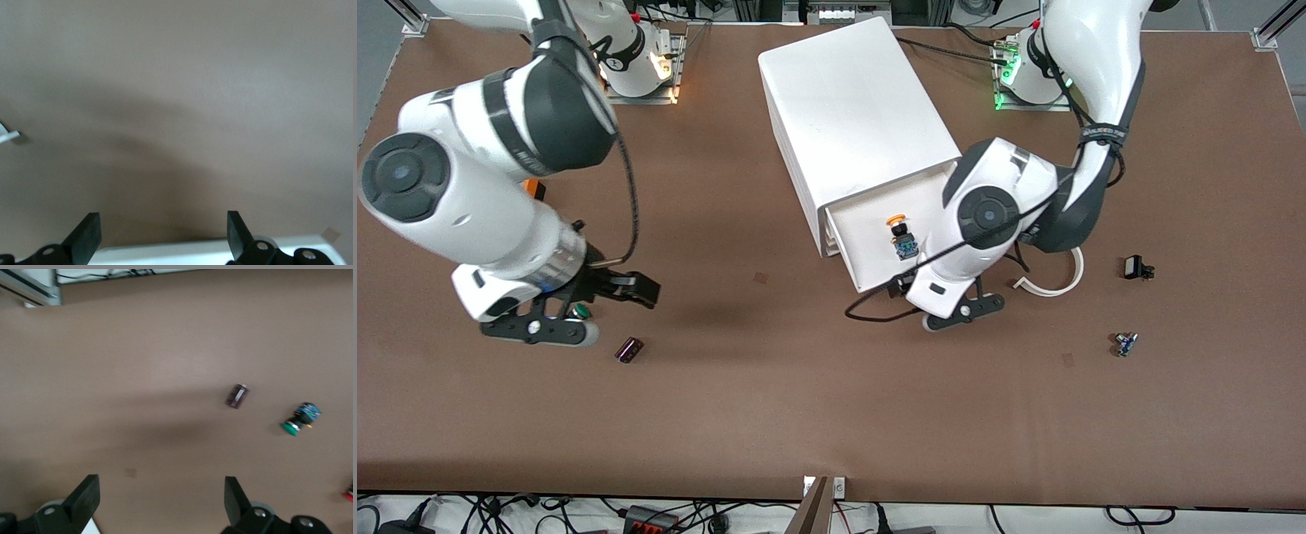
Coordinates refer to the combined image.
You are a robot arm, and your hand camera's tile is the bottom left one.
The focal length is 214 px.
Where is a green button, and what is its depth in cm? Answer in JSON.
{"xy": [300, 418], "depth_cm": 47.1}
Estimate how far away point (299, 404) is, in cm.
49.1
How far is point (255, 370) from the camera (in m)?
0.486
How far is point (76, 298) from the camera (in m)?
0.487
